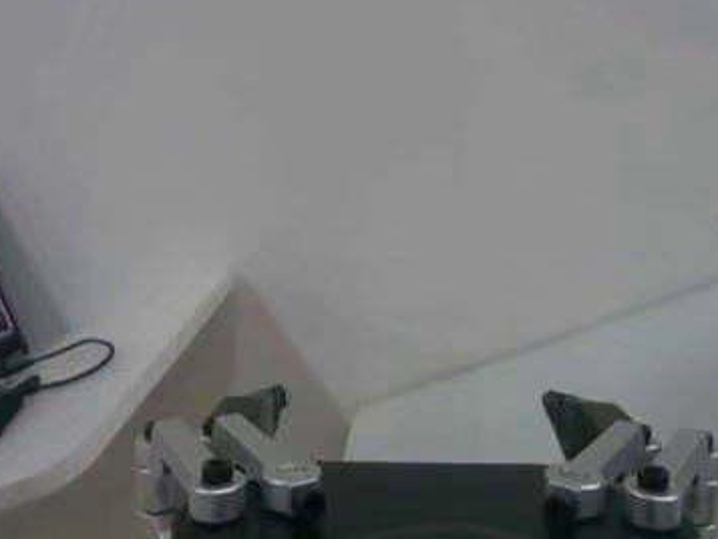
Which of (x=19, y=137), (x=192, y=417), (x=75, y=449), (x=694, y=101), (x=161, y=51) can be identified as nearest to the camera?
(x=75, y=449)

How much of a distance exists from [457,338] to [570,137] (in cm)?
24.5

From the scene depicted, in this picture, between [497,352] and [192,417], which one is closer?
[497,352]

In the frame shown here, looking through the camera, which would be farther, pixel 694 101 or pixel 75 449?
pixel 694 101

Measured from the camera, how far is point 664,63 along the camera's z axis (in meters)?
0.601

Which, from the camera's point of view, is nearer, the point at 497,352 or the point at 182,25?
the point at 182,25

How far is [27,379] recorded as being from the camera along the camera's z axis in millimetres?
630

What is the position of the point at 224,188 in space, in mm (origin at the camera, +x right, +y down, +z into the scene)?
(-142, -87, 705)

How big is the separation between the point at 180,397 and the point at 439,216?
380mm

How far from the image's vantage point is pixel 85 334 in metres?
0.738

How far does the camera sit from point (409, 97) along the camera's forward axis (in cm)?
64.6

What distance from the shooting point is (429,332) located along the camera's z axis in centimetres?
72.8

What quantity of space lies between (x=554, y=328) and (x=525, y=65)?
27.8cm

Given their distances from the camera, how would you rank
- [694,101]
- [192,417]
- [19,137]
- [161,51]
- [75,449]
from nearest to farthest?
[75,449]
[694,101]
[161,51]
[19,137]
[192,417]

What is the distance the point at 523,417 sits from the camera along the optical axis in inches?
24.02

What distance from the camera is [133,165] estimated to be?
0.712 metres

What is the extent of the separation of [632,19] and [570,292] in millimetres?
277

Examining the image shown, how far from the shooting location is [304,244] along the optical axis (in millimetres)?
714

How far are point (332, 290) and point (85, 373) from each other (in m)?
0.261

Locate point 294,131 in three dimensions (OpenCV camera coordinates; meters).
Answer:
(-0.065, -0.141, 0.674)

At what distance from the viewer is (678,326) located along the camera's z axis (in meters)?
0.625

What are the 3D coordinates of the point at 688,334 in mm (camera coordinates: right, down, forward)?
(310, 61, 608)

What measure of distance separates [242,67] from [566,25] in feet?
1.043
